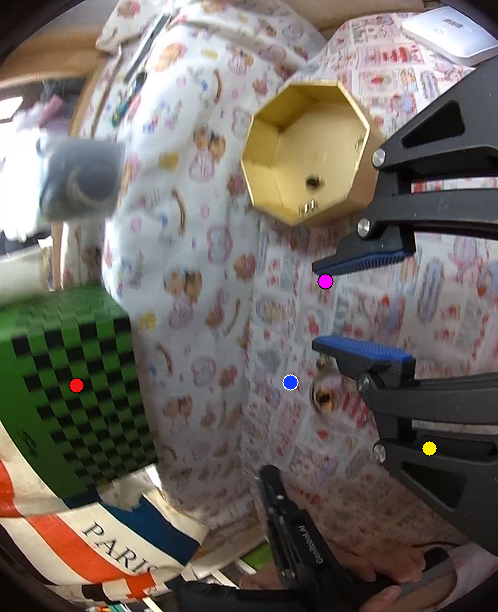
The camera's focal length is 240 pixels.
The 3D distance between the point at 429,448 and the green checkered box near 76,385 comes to 19.6 cm.
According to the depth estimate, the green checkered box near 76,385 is 12.3 cm from the camera.
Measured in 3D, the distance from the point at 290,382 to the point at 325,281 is 11.2 cm.
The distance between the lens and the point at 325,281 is 19.3 cm.
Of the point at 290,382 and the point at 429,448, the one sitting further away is the point at 290,382.
